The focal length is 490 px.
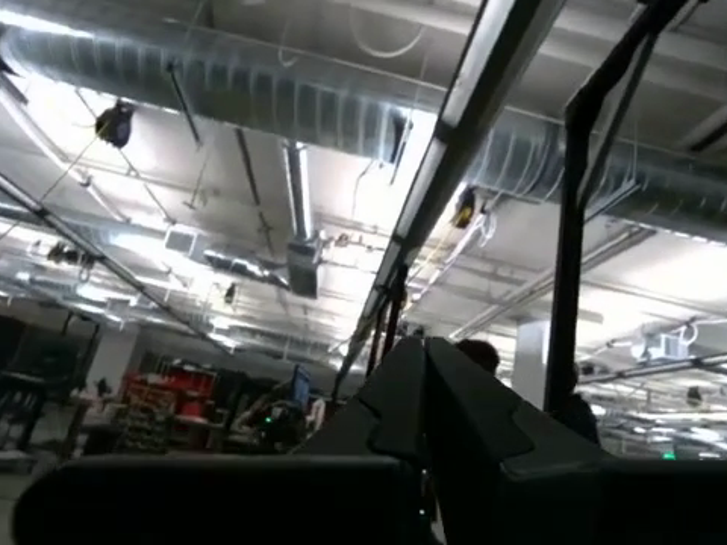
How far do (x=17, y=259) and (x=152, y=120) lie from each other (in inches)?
118.98

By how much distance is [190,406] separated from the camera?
15.992 feet

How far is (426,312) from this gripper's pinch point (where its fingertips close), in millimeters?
5354

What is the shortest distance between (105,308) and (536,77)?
489.2 centimetres

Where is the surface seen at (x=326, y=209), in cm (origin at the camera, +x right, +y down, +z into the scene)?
(-31.8, -54.8, 431.7)

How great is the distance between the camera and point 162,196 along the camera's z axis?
4.676 m

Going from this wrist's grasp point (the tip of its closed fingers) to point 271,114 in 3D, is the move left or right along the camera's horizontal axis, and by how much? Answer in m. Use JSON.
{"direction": "left", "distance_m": 0.485}

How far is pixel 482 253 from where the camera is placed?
174.39 inches

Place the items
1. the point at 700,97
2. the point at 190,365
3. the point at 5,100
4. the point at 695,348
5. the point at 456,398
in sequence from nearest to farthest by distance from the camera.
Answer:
1. the point at 456,398
2. the point at 700,97
3. the point at 5,100
4. the point at 695,348
5. the point at 190,365

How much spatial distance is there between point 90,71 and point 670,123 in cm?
313.5

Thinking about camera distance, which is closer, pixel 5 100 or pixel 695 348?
pixel 5 100

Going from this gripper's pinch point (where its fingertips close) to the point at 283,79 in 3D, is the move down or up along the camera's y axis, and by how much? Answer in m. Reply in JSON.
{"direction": "up", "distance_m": 0.945}

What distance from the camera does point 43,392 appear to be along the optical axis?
16.492 ft

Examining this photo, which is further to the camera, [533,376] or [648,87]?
[533,376]

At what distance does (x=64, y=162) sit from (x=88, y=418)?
2468 mm

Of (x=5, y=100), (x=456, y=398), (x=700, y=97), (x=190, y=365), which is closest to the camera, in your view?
(x=456, y=398)

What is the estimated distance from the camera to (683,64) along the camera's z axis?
7.343 ft

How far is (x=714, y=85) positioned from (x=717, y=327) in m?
2.904

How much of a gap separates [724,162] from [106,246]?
216.30 inches

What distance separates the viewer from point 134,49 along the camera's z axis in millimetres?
2416

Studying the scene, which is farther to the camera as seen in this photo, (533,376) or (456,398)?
(533,376)

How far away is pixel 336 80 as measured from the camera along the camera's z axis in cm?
238.3

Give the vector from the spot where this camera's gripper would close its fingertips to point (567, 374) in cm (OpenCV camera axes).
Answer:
(33.2, 15.4, 70.7)

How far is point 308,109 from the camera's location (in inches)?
97.58

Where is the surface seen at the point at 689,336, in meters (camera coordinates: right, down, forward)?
(3.044, 0.600, 4.392)

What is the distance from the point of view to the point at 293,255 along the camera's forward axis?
490.7cm

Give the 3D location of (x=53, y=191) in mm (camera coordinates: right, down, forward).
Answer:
(-3046, -798, 4949)
